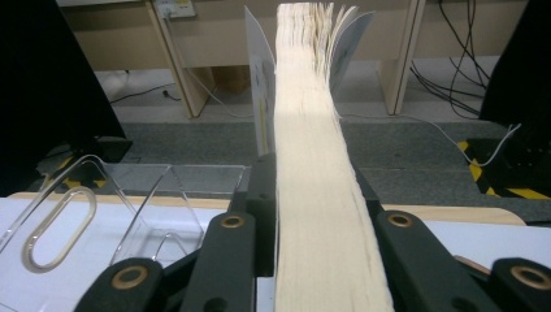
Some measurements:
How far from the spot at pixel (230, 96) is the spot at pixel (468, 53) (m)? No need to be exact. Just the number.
1.3
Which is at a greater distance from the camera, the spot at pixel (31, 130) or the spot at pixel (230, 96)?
spot at pixel (230, 96)
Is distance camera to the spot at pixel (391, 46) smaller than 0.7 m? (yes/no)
no
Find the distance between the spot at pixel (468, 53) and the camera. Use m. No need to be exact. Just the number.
1.3
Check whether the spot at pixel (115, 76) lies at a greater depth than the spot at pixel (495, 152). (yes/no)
yes
